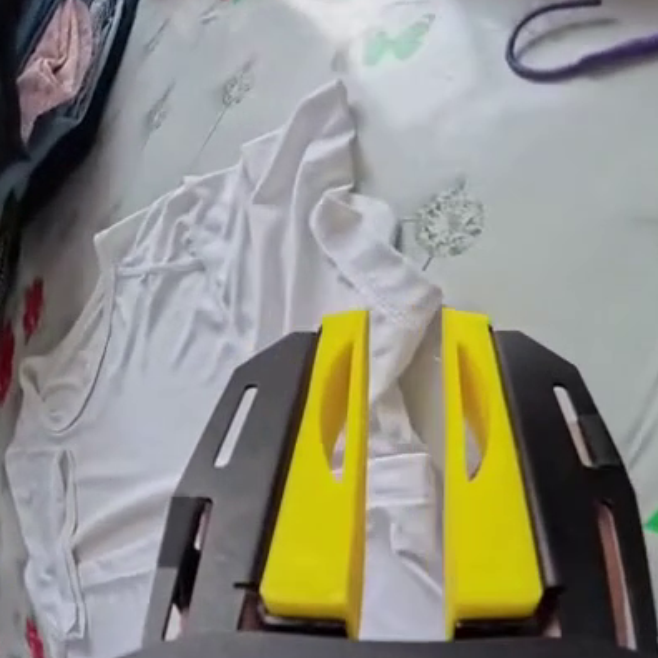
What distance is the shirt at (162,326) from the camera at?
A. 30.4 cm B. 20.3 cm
A. 30.4 cm
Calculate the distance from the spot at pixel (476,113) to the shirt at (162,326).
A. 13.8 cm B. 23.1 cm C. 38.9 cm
B. 23.1 cm
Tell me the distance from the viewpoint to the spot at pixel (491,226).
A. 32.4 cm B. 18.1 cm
B. 18.1 cm
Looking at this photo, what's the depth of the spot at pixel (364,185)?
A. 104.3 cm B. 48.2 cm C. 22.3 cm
C. 22.3 cm
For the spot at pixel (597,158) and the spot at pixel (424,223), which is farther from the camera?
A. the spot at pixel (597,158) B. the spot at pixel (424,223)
B. the spot at pixel (424,223)
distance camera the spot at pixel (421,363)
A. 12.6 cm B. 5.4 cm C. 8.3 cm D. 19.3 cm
D. 19.3 cm
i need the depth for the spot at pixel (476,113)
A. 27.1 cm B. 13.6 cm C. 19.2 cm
C. 19.2 cm
